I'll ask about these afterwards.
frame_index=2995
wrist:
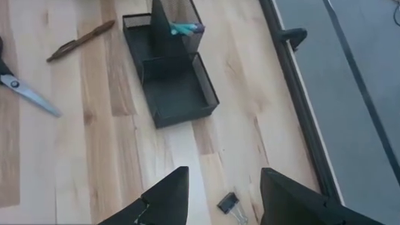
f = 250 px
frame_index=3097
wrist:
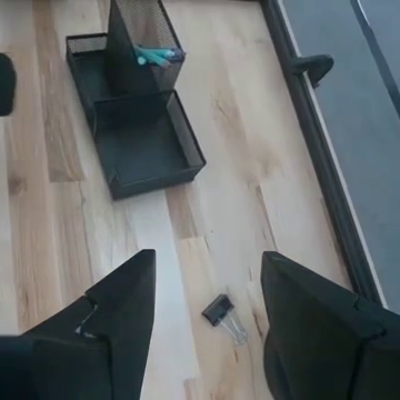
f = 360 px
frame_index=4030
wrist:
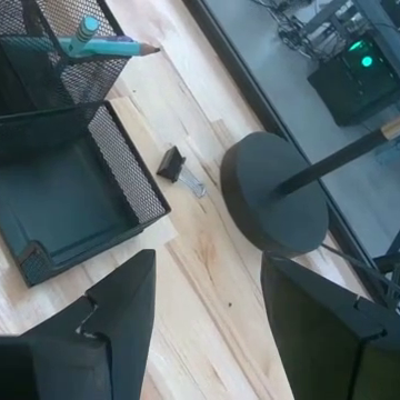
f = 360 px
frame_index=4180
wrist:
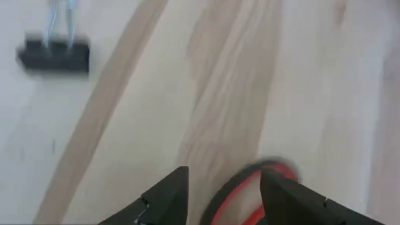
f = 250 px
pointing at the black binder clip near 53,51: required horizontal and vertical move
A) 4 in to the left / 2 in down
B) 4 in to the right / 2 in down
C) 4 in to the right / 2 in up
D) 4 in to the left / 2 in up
D
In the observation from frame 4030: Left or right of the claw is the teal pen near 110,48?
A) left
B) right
A
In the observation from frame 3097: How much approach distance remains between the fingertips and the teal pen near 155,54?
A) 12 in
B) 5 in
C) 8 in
A
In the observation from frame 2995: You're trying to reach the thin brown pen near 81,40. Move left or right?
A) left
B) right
A
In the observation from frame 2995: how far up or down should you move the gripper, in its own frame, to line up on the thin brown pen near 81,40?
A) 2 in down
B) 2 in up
B
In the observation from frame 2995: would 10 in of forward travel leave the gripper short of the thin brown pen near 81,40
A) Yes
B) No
A
